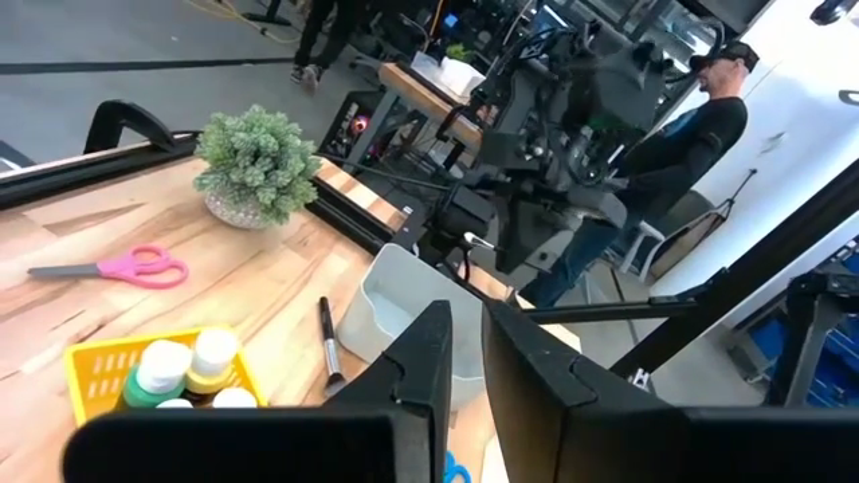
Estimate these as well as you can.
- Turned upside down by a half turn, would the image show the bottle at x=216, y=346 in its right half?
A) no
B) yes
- B
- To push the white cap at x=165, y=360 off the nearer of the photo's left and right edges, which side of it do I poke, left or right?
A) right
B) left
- A
